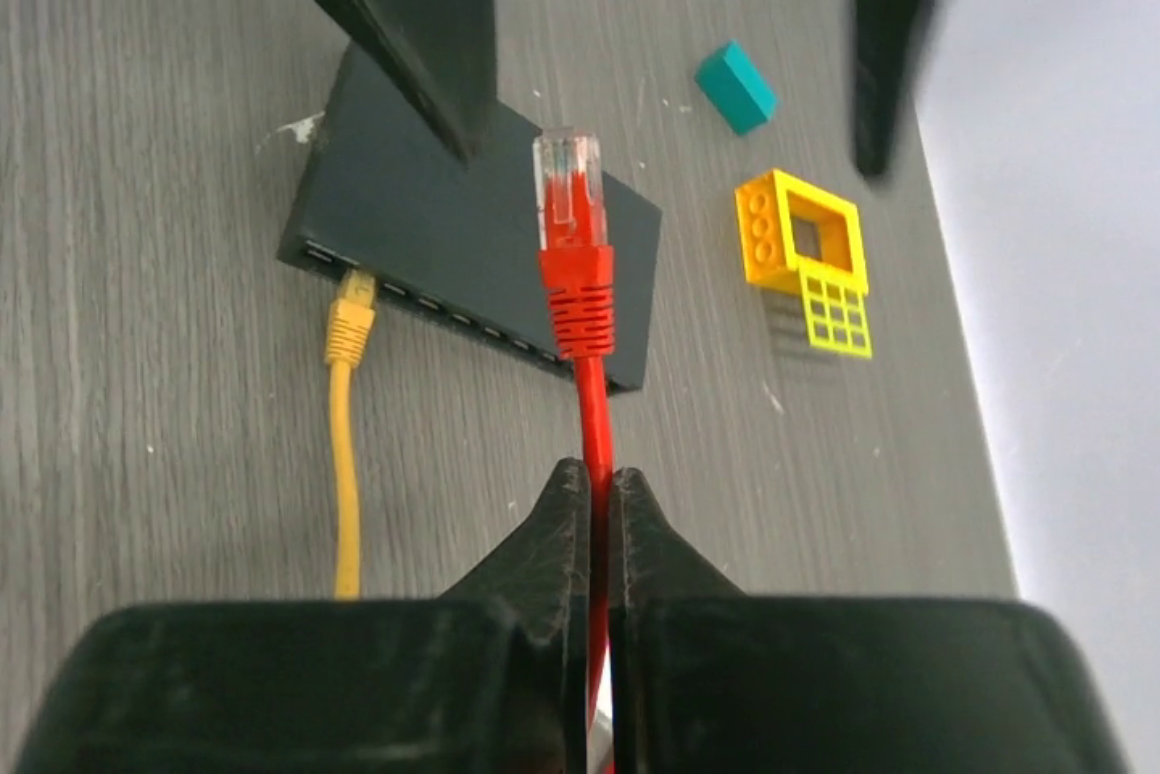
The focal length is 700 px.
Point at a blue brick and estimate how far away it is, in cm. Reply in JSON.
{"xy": [732, 81], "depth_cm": 43.2}
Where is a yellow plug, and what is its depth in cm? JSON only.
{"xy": [352, 307], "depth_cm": 24.0}
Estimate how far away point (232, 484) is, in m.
0.221
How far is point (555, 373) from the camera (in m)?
0.315
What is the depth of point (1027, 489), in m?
0.642
